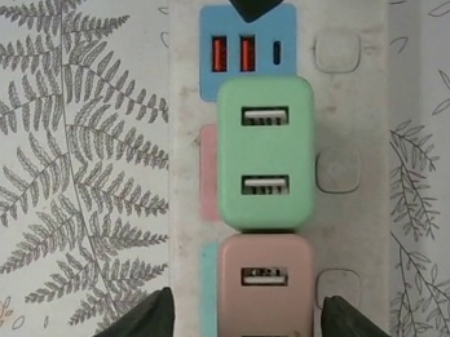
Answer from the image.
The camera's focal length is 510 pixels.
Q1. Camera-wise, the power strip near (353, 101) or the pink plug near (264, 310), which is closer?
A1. pink plug

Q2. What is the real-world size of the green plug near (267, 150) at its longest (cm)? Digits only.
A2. 4.0

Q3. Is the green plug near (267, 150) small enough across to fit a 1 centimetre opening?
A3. No.

